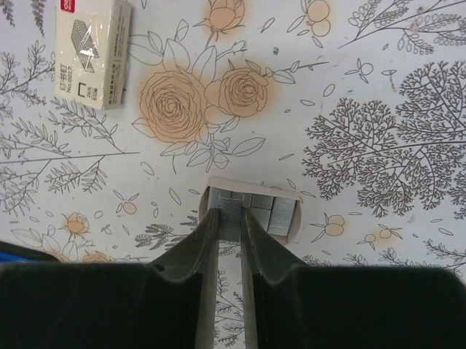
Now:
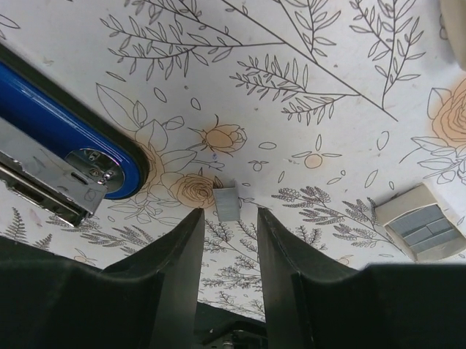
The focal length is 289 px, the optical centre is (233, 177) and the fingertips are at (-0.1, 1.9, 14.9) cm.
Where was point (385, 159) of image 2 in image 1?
[165, 178]
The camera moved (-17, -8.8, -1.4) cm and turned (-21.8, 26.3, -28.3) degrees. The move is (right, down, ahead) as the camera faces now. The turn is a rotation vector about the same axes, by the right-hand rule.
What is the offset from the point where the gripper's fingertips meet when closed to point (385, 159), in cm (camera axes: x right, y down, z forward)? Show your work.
Same point in image 1: (165, 178)
Lens distortion: small
Without the rotation = (165, 178) rotated by (21.8, -26.3, 28.3) degrees = (26, -39)
Parallax in x = 26 − 385 = -359 px
Pixels from centre = 26 − 233 = -207 px
Depth = (focal length × move right − pixels from centre × move ahead) / parallax = (289 × (-17) − (-207) × (-1.4)) / (-359) = (-4913 − 289.8) / (-359) = -5202.8 / (-359) = 14.5 cm
Right of the camera = (x − centre x) × depth / focal length = (385 − 233) × 14.5 / 289 = 7.6 cm
Down from the camera = (y − centre y) × depth / focal length = (159 − 177) × 14.5 / 289 = -0.9 cm
From the fingertips = (right, down, depth) − fingertips = (7.6, -0.9, 14.5) − (-0.1, 1.9, 14.9) = (7.7, -2.8, -0.4) cm
Between the fingers? no
